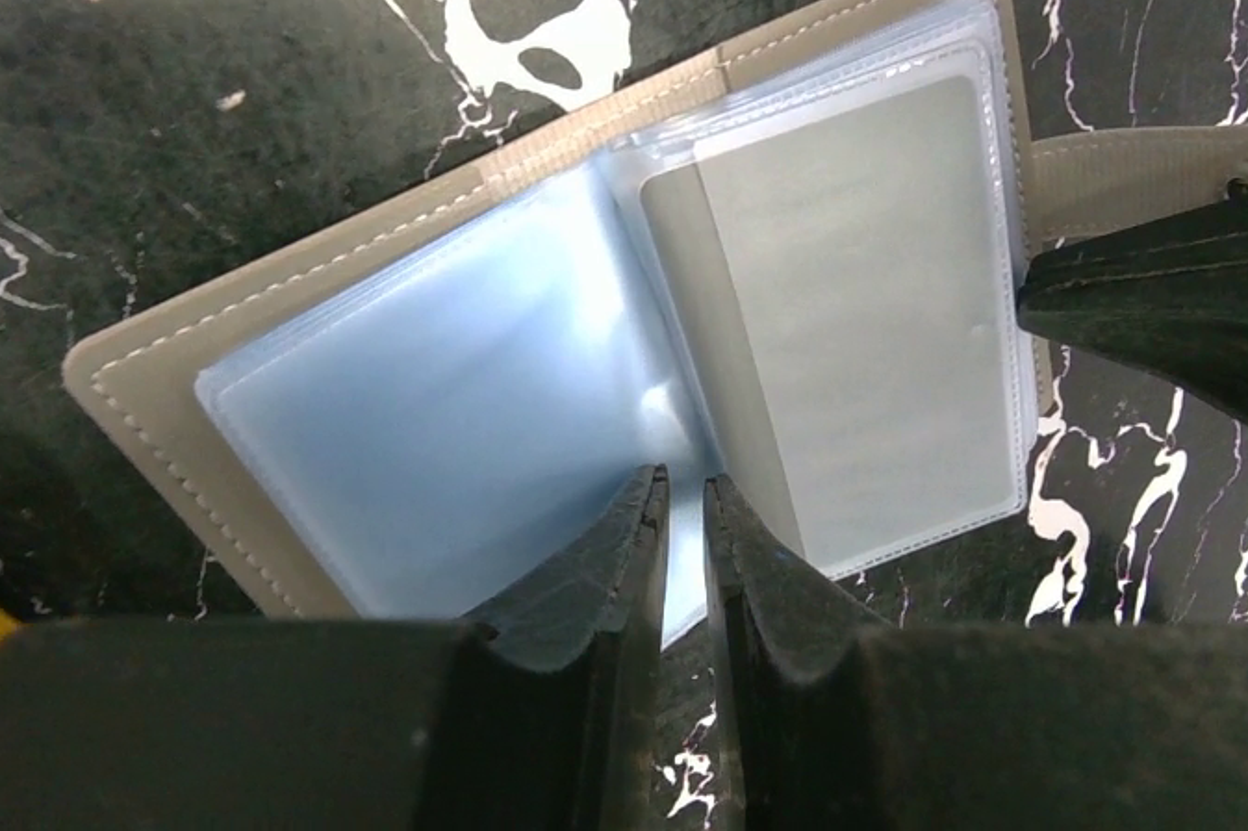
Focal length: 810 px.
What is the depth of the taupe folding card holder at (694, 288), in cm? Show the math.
Actual size ≈ 18.2 cm
Edges: (229, 570), (1194, 130)
Size in pixels = √((1194 − 229)² + (570 − 130)²) = 1061 px
Depth = focal length × actual size / size in pixels = 810 × 18.2 / 1061 = 13.9 cm
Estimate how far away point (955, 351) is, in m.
0.145
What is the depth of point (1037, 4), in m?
0.153
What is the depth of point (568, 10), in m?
0.117
